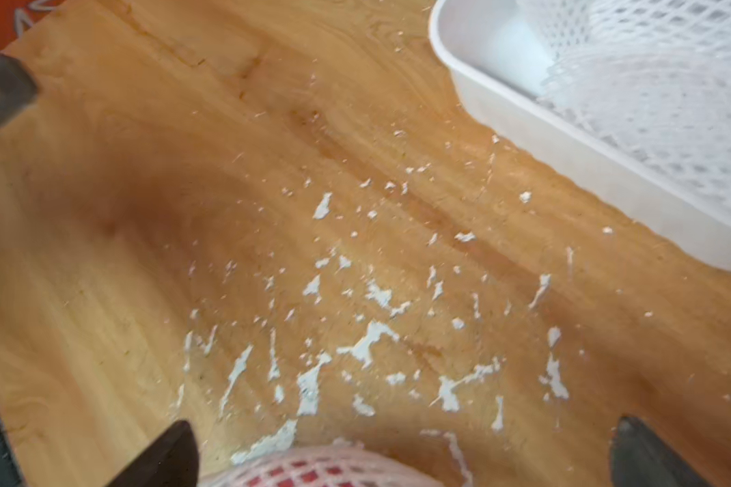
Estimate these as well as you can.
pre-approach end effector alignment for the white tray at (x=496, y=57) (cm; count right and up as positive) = [6.5, 1.1]
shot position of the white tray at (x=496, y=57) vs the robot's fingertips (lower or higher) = higher
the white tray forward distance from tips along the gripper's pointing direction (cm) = 28.8
